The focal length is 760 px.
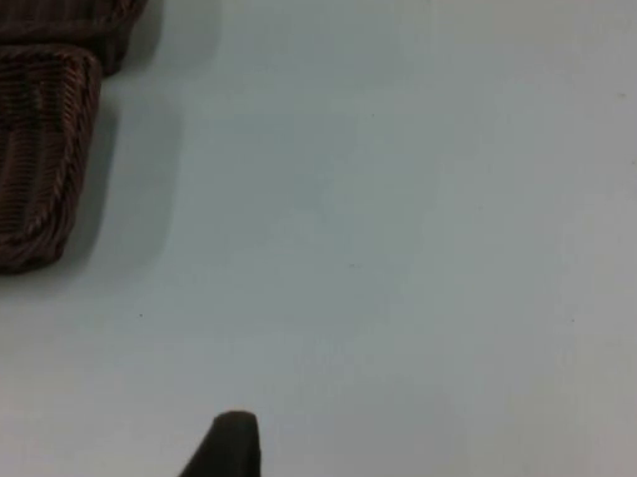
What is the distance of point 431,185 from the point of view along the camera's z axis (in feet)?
1.75

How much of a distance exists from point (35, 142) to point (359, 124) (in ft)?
0.78

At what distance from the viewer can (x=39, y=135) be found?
1.833 feet

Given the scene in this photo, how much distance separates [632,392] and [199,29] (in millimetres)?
451

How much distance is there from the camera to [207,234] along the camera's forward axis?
510 mm

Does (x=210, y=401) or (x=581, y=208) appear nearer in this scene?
(x=210, y=401)

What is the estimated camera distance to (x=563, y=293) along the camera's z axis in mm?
472

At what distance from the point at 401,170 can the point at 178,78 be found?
0.677 feet

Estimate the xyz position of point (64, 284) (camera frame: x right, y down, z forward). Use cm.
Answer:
(-16.3, 3.0, 48.6)

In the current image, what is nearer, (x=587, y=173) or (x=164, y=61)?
(x=587, y=173)

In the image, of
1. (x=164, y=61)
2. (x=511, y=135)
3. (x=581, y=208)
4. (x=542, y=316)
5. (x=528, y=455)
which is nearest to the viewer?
(x=528, y=455)

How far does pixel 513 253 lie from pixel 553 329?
0.06 meters

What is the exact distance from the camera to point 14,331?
46.4 cm

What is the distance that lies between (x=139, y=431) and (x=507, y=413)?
202 millimetres

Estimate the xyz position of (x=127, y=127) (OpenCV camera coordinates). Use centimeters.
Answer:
(-14.7, -8.6, 58.4)

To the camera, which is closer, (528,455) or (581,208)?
(528,455)

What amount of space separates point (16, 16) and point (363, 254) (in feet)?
1.28

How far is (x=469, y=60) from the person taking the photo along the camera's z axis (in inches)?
24.58

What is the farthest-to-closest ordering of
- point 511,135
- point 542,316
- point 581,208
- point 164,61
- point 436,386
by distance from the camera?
point 164,61
point 511,135
point 581,208
point 542,316
point 436,386

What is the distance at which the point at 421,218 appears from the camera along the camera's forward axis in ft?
1.69

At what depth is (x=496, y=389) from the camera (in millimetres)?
429

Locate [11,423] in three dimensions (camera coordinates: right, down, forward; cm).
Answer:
(-17.2, 10.4, 42.3)

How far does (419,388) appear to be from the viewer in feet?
1.41
